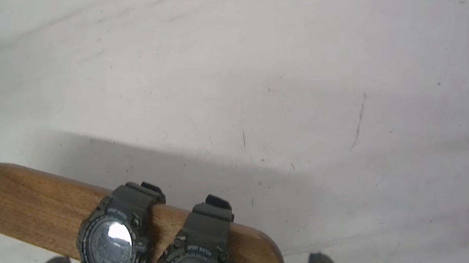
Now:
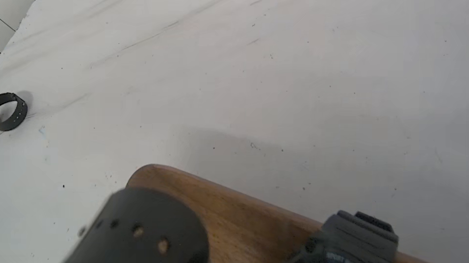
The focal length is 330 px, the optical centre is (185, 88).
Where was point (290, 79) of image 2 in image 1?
[123, 86]
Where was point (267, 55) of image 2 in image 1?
[108, 66]
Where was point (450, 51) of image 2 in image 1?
[225, 68]
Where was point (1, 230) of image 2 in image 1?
out of view
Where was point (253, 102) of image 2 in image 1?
[94, 105]
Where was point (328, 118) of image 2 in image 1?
[148, 117]
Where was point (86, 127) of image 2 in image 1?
out of view
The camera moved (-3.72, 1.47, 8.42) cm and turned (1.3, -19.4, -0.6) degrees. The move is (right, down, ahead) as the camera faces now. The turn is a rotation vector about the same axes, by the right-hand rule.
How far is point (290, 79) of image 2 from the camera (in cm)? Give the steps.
In image 1: (123, 86)
Lens distortion: small
Corrected for the turn = (123, 86) rotated by (-1.3, 19.4, 0.6) degrees = (236, 93)
Parallax in x = 236 - 290 = -54 px
Pixels from centre = 236 - 185 = 51 px
Depth = (focal length · move right - pixels from centre · move ahead) / parallax = (330 · (-3.72) - 51 · 8.42) / (-54) = (-1227.6 - 429.42) / (-54) = -1657.02 / (-54) = 30.7 cm
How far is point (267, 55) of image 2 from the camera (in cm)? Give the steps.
In image 1: (108, 66)
Lens distortion: small
Corrected for the turn = (108, 66) rotated by (-1.3, 19.4, 0.6) degrees = (221, 74)
Parallax in x = 221 - 267 = -46 px
Pixels from centre = 221 - 185 = 36 px
Depth = (focal length · move right - pixels from centre · move ahead) / parallax = (330 · (-3.72) - 36 · 8.42) / (-46) = (-1227.6 - 303.12) / (-46) = -1530.72 / (-46) = 33.3 cm
